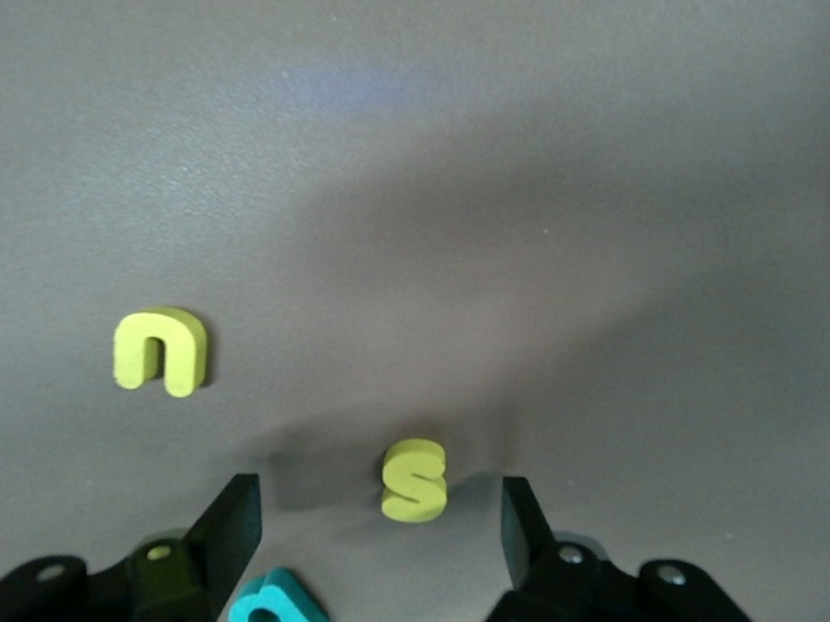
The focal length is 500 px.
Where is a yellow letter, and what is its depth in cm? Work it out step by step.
Pixel: (169, 324)
Endpoints: (115, 349), (206, 354)
Size in the image = √((206 − 115)² + (354 − 349)²) = 91 px
Physical size ≈ 2.5 cm
Distance = focal length × physical size ÷ size in the image = 500 × 2.5 ÷ 91 = 13.7 cm
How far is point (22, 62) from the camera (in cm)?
13.1
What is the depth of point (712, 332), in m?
0.15
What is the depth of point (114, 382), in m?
0.15
